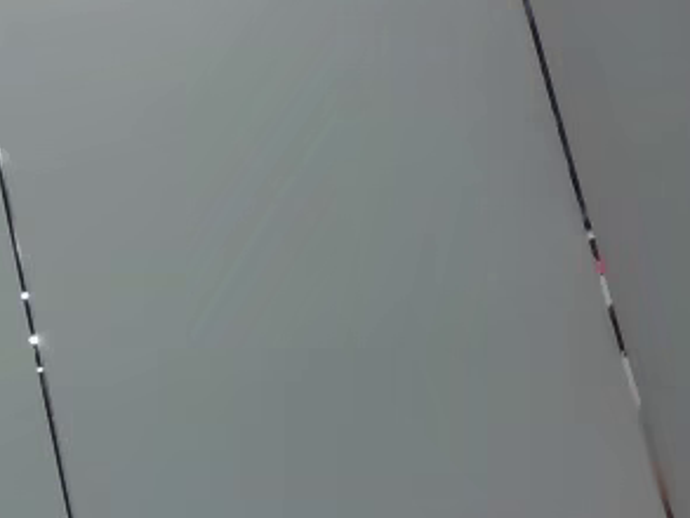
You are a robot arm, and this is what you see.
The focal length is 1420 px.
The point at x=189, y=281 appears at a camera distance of 94.1 centimeters.
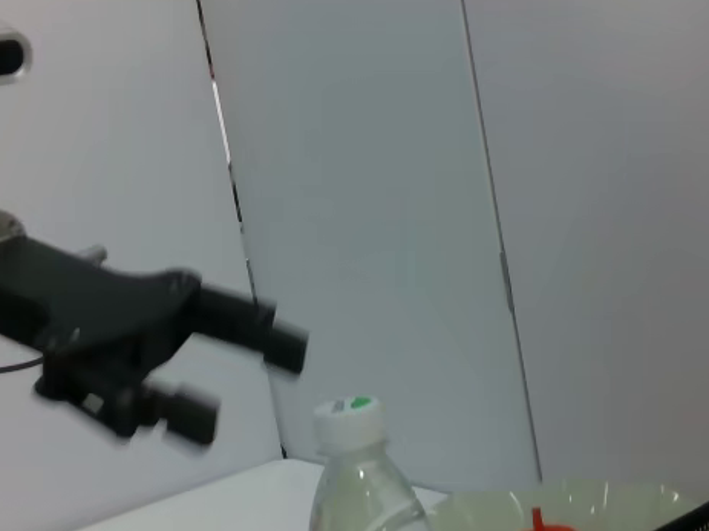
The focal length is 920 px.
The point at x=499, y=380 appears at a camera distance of 73.3 centimeters.
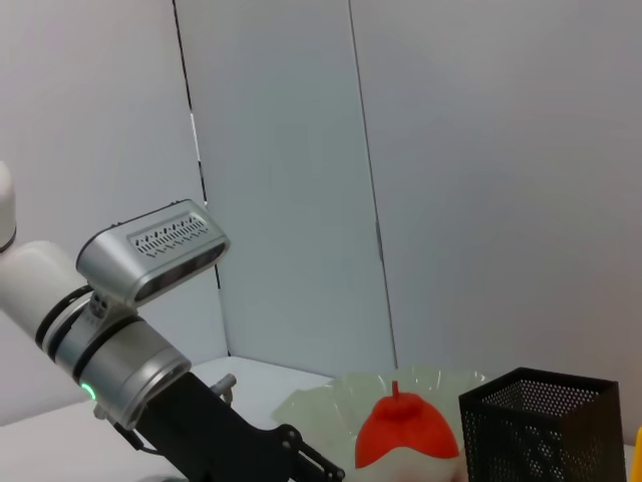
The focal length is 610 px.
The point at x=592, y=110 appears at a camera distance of 50.7 centimeters.
